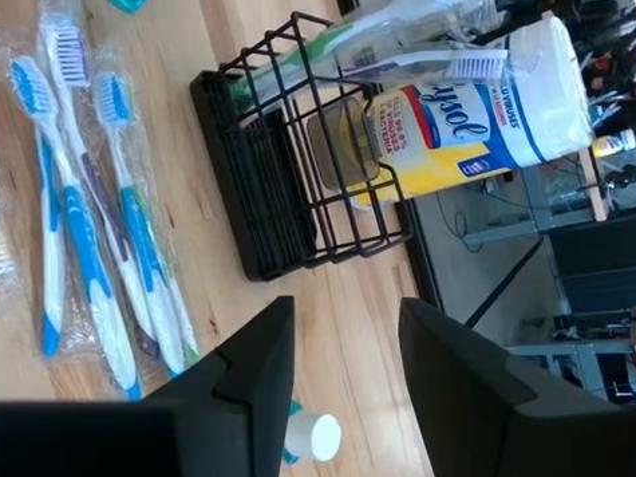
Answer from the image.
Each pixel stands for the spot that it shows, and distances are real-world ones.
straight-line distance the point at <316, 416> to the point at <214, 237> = 0.14 metres
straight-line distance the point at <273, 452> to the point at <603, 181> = 3.11 metres
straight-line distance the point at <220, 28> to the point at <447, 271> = 2.71 metres
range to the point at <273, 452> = 0.08 metres
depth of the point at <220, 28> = 0.35 metres
